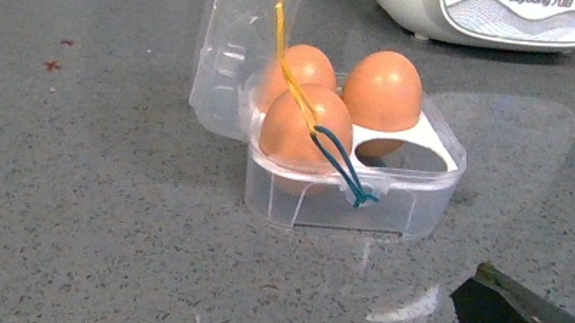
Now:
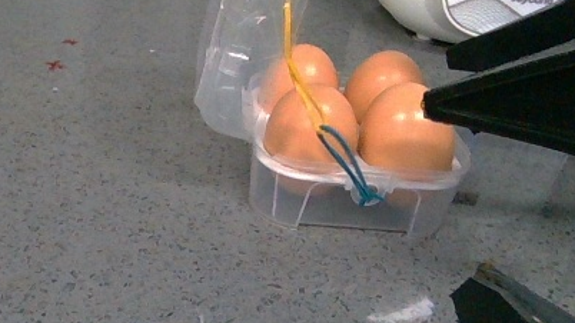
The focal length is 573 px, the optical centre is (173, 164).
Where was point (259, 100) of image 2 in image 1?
[255, 100]
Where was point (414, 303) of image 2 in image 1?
[410, 304]
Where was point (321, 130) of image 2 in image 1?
[315, 131]
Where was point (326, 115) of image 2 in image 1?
[320, 115]
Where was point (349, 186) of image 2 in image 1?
[344, 187]
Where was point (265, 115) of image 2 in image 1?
[260, 115]
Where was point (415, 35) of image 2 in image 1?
[413, 34]
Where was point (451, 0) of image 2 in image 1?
[448, 0]
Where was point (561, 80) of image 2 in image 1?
moved
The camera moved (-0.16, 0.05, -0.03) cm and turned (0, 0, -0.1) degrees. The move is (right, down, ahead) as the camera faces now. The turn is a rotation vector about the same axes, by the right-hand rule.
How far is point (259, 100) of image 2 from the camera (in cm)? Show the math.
Same point in image 1: (255, 100)
Lens distortion: small
With the camera's turn undone = (255, 100) rotated by (0, 0, 0.1) degrees = (255, 100)
Disparity in x = 255 − 259 = -4 px, too small to triangulate
Depth ≈ 28.6 cm
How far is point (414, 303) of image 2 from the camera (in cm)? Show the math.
Same point in image 1: (410, 304)
Lens distortion: small
With the camera's turn undone = (410, 304) rotated by (0, 0, 0.1) degrees = (410, 304)
Disparity in x = 410 − 414 = -4 px, too small to triangulate
Depth ≈ 23.3 cm
